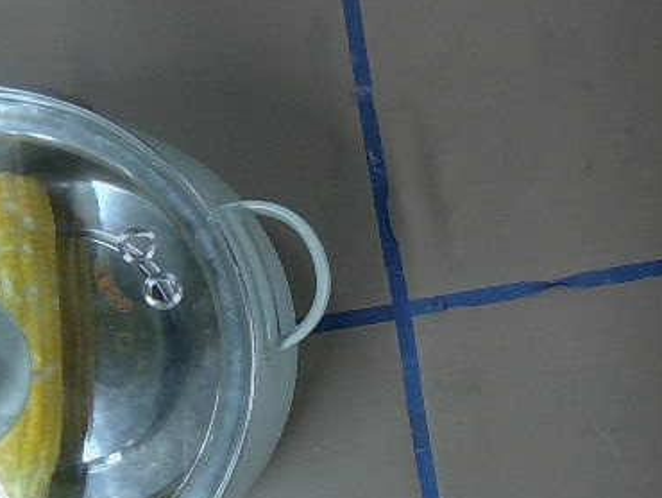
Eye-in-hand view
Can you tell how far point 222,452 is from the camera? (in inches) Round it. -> Depth: 14 inches.
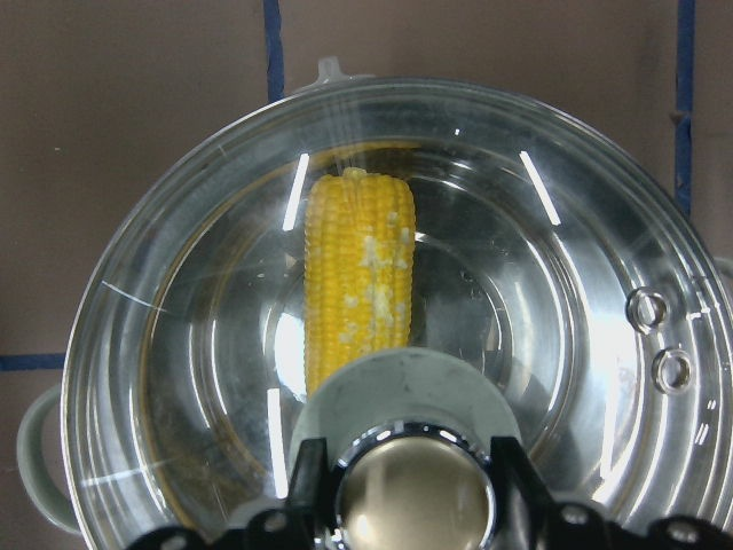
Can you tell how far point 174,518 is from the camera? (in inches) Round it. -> Depth: 8 inches.
